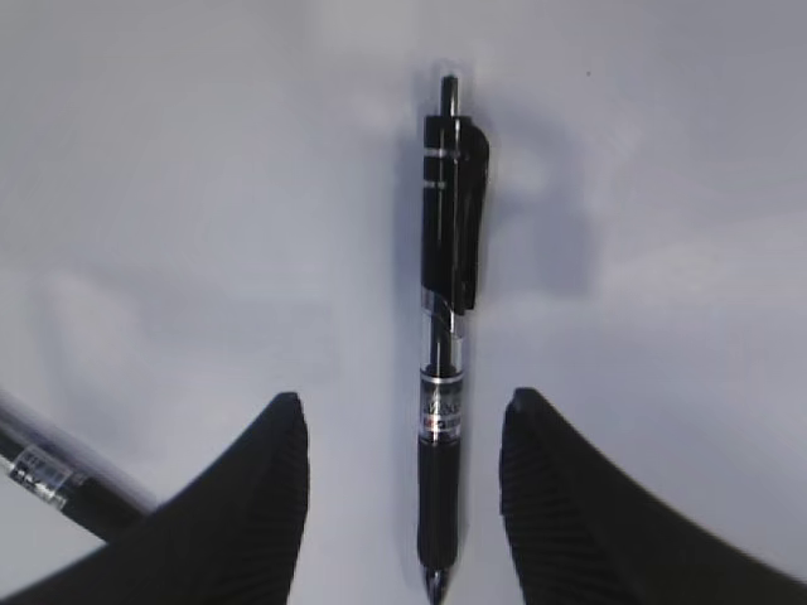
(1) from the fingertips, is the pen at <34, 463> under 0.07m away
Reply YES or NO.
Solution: NO.
